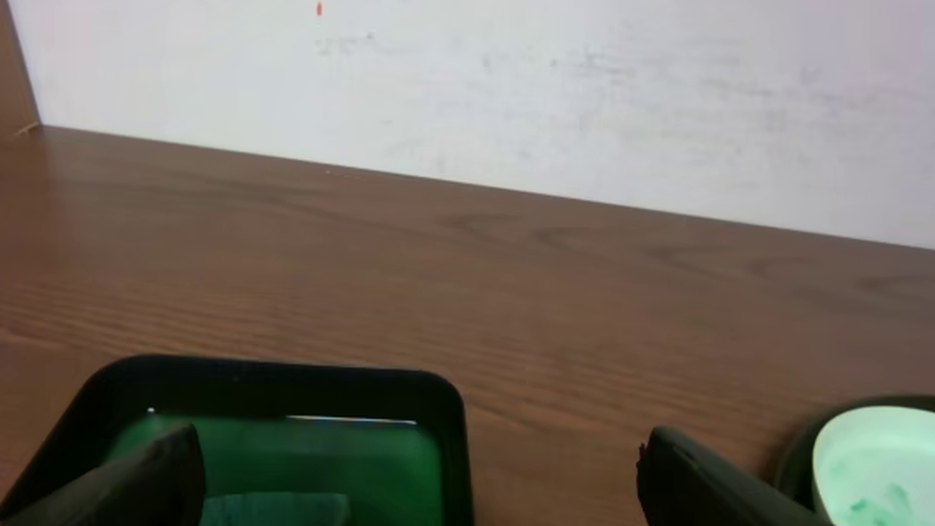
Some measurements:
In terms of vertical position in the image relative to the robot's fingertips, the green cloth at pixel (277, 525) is further down.
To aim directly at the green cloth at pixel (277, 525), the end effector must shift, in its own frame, down.
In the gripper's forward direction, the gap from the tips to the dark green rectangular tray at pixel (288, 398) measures 159 millimetres.
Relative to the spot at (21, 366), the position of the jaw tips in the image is lower.
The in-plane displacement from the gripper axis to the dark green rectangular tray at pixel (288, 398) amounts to 73 millimetres left and 123 millimetres down.
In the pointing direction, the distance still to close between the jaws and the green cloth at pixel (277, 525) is 81 millimetres.
